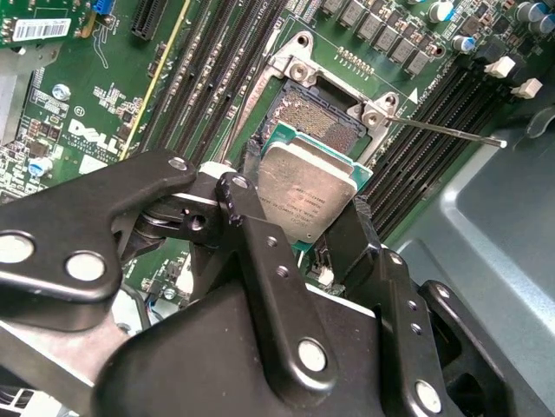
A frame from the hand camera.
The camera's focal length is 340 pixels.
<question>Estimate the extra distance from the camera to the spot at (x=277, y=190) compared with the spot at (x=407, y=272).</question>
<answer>2.8 cm</answer>
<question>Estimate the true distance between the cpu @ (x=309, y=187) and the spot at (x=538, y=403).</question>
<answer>9.6 cm</answer>
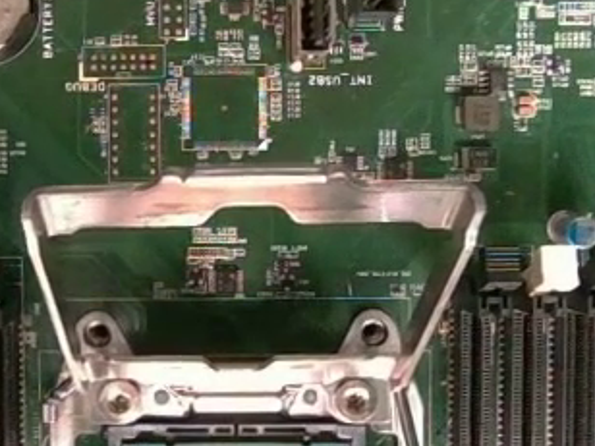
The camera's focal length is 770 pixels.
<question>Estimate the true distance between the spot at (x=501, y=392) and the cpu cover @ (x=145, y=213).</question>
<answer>7.9 cm</answer>
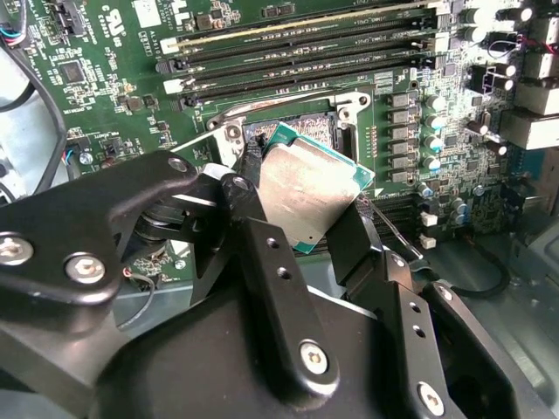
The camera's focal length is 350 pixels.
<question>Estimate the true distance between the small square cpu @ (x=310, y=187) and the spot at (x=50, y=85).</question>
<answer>17.2 cm</answer>
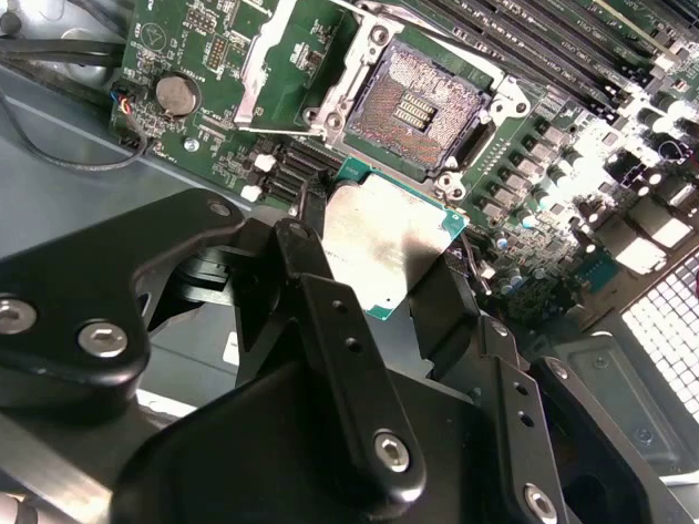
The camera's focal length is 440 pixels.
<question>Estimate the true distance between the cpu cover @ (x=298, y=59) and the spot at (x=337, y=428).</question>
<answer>19.7 cm</answer>
